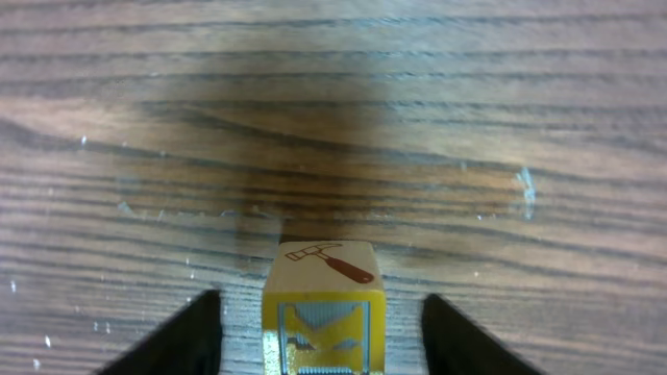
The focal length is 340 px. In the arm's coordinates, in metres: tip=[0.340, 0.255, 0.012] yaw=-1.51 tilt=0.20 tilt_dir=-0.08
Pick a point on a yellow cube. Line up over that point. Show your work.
Yellow cube: at (323, 298)
Spot straight below the gripper: (329, 310)
Error right in the image ≈ -0.001 m
Error up in the image ≈ 0.012 m
Image right, in the arm's axes = (cos(yaw), sin(yaw)) = (cos(-1.51), sin(-1.51)) = (0.061, -0.998)
Image up, in the arm's axes = (-sin(yaw), cos(yaw)) = (0.998, 0.061)
Move = error right × image right + error up × image up = -0.001 × (0.061, -0.998) + 0.012 × (0.998, 0.061) = (0.012, 0.002) m
New position = tip + move = (0.340, 0.255) + (0.012, 0.002) = (0.352, 0.257) m
Distance to move = √(0.012² + 0.002²) = 0.012 m
Lined up to begin with (within 0.02 m)? 0.012 < 0.02, so yes
